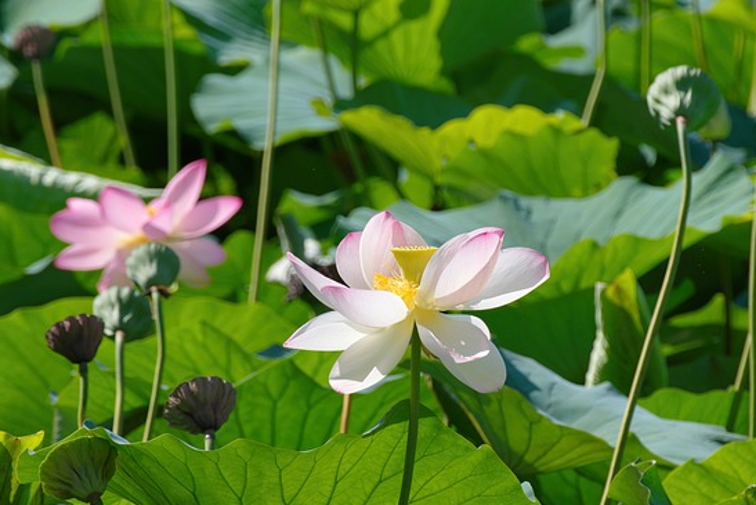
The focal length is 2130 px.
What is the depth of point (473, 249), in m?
1.682
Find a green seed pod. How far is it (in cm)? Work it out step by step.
Location: (683, 97)
Endpoints: (648, 93), (722, 101)
Apparent size = √((722 - 648)² + (101 - 93)²) = 74 px
Actual size ≈ 7.2 cm
Distance from the camera = focal length · actual size / apparent size = 2130 · 7.2 / 74 = 207.2 cm
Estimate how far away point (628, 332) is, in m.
2.499
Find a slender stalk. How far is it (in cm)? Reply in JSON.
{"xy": [651, 325], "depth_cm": 201.3}
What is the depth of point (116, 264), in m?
2.544
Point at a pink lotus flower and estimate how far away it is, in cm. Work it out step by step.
Location: (415, 300)
Endpoints: (285, 345), (547, 276)
Apparent size = √((547 - 285)² + (345 - 276)²) = 271 px
Actual size ≈ 21.8 cm
Distance from the camera = focal length · actual size / apparent size = 2130 · 21.8 / 271 = 171.3 cm
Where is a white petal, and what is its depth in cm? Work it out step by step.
Location: (512, 278)
Endpoints: (458, 309), (542, 255)
Apparent size = √((542 - 458)² + (309 - 255)²) = 100 px
Actual size ≈ 8.1 cm
Distance from the camera = focal length · actual size / apparent size = 2130 · 8.1 / 100 = 172.5 cm
